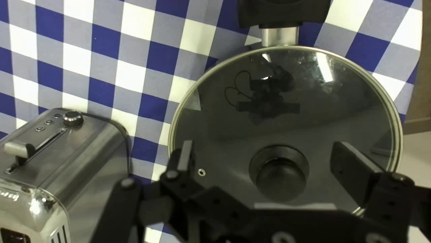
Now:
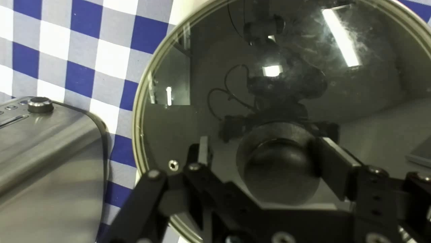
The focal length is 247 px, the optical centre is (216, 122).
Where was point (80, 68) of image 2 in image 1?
[102, 83]
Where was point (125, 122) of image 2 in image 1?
[143, 127]
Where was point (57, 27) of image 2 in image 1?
[79, 49]
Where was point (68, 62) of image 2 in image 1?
[91, 78]
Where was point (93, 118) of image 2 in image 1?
[115, 125]
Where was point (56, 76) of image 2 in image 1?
[80, 90]
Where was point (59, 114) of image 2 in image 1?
[90, 126]
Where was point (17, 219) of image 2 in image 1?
[77, 213]
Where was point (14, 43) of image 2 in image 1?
[38, 61]
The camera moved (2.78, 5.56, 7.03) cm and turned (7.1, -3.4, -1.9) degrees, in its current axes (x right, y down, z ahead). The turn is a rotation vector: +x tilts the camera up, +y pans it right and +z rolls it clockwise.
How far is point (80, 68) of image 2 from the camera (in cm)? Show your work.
Match in image 1: (102, 83)
Lens distortion: small
Without the rotation = (102, 83) rotated by (-7.1, 3.4, 1.9) degrees = (121, 111)
Parallax in y = 111 - 68 = 43 px
Pixels from centre = 111 - 122 = -11 px
Depth = (focal length * move down - pixels from centre * move ahead) / parallax = (247 * 5.56 - (-11) * 7.03) / 43 = (1373.32 - (-77.33)) / 43 = 1450.65 / 43 = 33.7 cm
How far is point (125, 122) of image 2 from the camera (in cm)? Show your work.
Match in image 1: (143, 127)
Lens distortion: small
Without the rotation = (143, 127) rotated by (-7.1, 3.4, 1.9) degrees = (157, 155)
Parallax in y = 155 - 122 = 33 px
Pixels from centre = 155 - 122 = 33 px
Depth = (focal length * move down - pixels from centre * move ahead) / parallax = (247 * 5.56 - 33 * 7.03) / 33 = (1373.32 - 231.99) / 33 = 1141.33 / 33 = 34.6 cm
